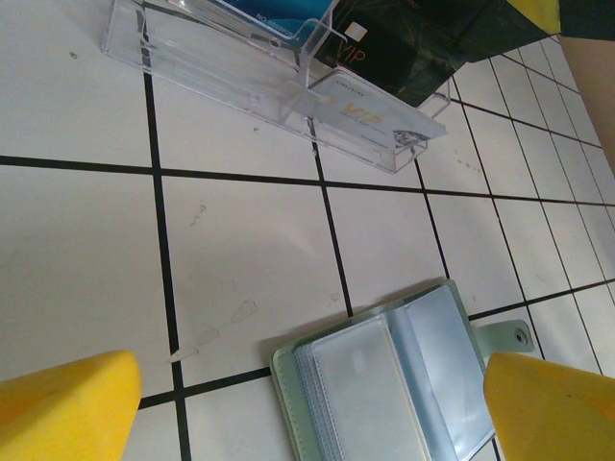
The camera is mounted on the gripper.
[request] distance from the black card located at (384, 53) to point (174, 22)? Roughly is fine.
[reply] 0.12 m
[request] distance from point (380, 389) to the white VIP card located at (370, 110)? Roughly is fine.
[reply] 0.16 m
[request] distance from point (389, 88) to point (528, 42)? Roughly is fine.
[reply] 0.08 m
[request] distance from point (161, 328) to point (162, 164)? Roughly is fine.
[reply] 0.08 m
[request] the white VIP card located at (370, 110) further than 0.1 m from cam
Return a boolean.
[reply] True
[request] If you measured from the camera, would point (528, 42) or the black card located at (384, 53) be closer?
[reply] Point (528, 42)
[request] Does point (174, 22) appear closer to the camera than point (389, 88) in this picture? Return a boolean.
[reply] True
